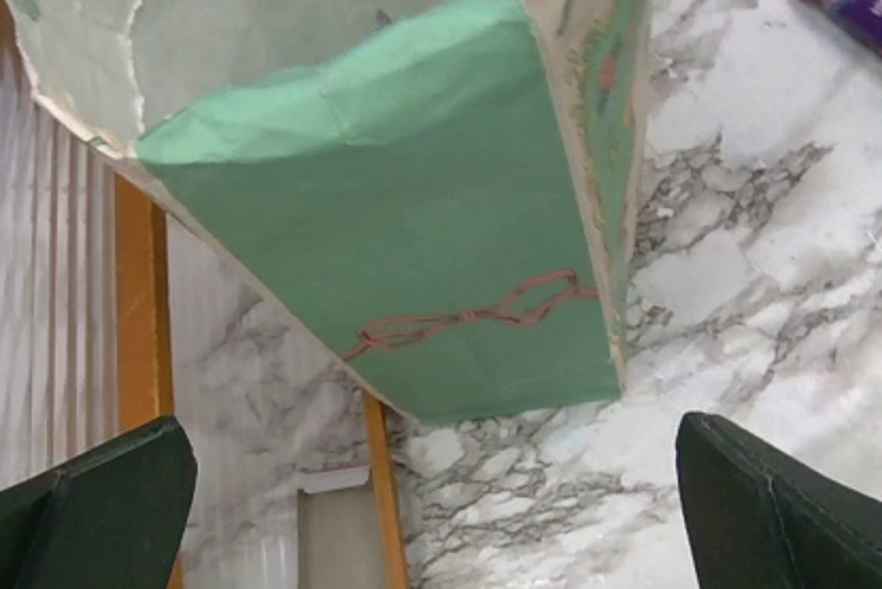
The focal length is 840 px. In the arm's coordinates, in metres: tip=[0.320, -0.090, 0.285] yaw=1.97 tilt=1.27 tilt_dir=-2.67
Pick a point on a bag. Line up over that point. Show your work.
Bag: at (406, 52)
Going straight down, the gripper lands at: (596, 579)
Gap right in the picture ≈ -0.013 m
Gap up in the picture ≈ 0.104 m
Picture right, in the arm's axes = (cos(yaw), sin(yaw)) = (cos(1.97), sin(1.97)) = (-0.389, 0.921)
Picture up, in the arm's axes = (-sin(yaw), cos(yaw)) = (-0.921, -0.389)
Move = gap right × picture right + gap up × picture up = -0.013 × (-0.389, 0.921) + 0.104 × (-0.921, -0.389) = (-0.091, -0.052) m
New position = tip + move = (0.320, -0.090) + (-0.091, -0.052) = (0.229, -0.142) m
Length of the move = √((-0.091)² + (-0.052)²) = 0.105 m
Already lined up (within 0.02 m)? 0.105 ≥ 0.02, so no
